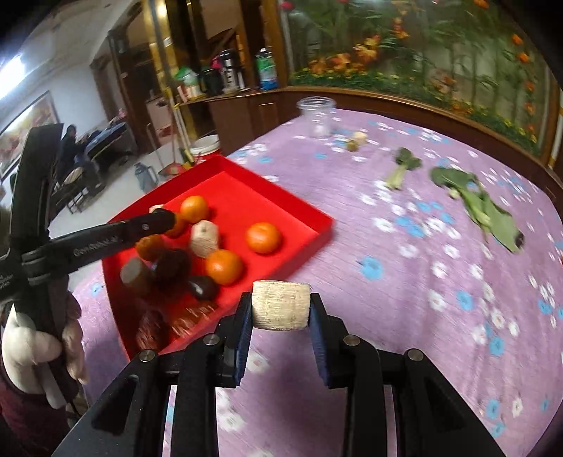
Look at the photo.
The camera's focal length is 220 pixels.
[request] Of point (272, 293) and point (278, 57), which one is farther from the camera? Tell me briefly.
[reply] Point (278, 57) lies farther out.
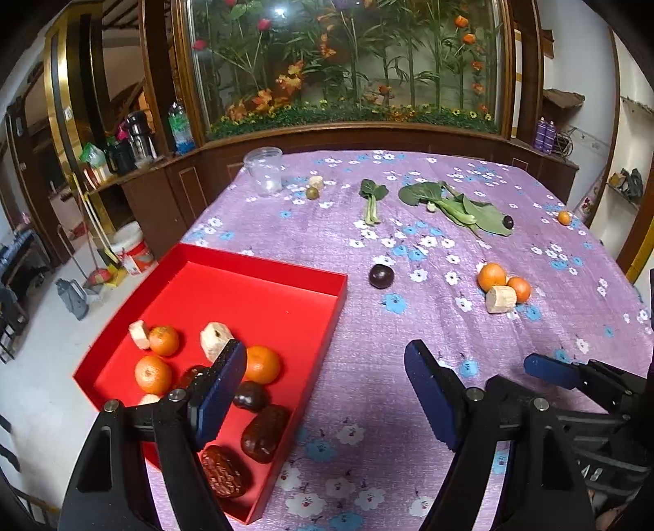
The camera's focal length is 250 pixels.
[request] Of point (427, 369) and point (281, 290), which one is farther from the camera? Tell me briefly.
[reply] Point (281, 290) lies farther out.
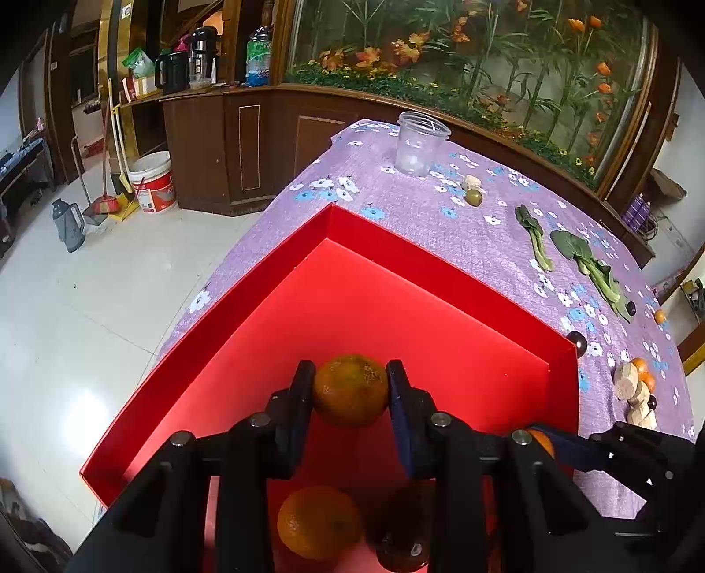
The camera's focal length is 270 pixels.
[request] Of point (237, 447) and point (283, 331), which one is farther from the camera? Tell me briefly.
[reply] Point (283, 331) lies farther out.
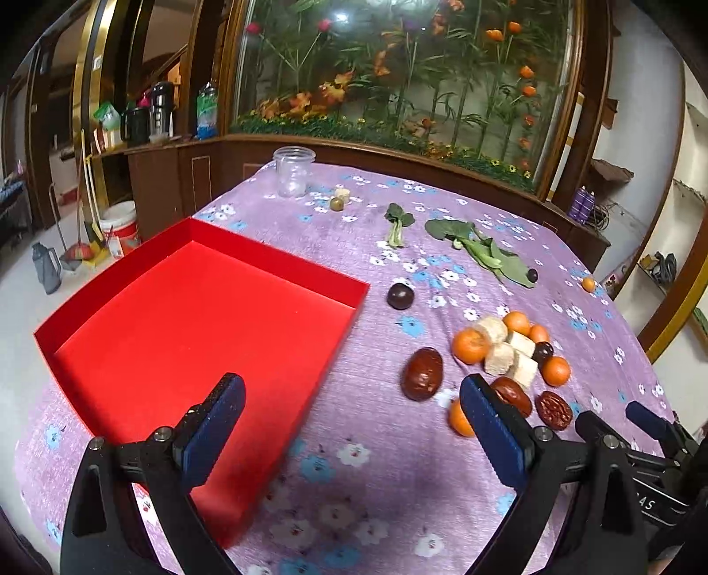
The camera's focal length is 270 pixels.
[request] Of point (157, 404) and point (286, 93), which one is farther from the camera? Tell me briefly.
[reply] Point (286, 93) lies farther out.
